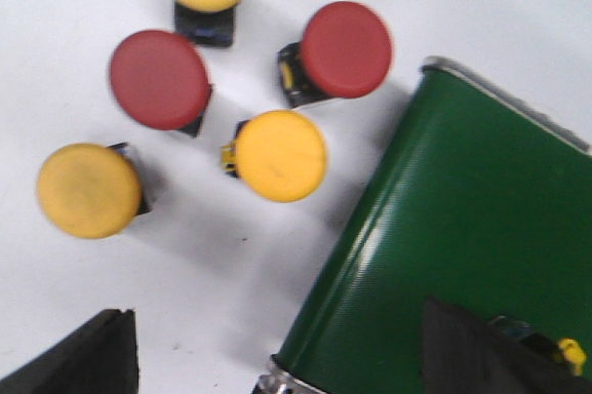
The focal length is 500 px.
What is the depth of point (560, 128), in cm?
22.7
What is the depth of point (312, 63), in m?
0.204
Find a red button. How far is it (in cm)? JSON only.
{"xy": [158, 76], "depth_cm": 19.5}
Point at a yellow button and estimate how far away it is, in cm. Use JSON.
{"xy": [87, 187], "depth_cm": 19.6}
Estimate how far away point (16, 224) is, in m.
0.265
